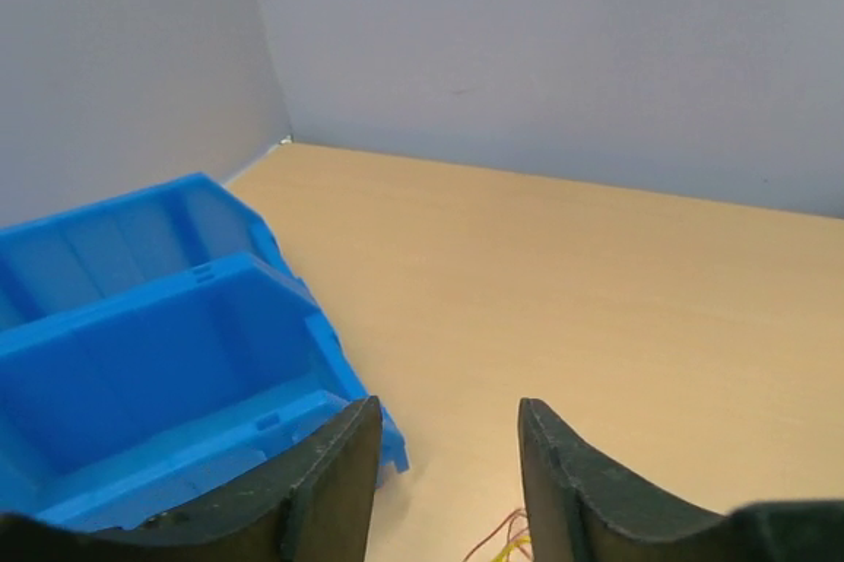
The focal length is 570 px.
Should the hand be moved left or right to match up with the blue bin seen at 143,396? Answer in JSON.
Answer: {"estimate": "left"}
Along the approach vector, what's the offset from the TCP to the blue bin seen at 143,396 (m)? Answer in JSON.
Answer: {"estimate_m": 0.139}
